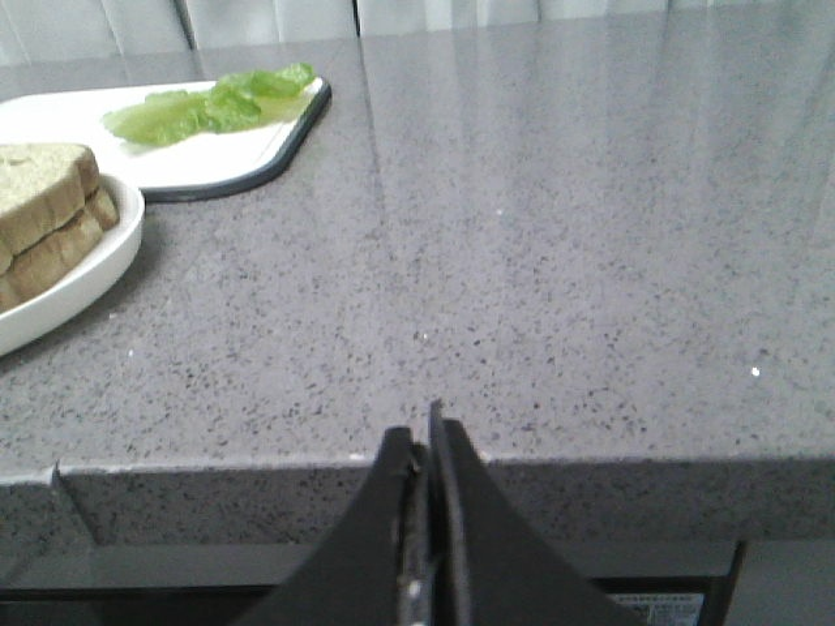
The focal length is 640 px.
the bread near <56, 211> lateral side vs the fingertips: left
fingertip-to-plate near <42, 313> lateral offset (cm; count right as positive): -14.6
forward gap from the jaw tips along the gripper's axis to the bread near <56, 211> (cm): 19.1
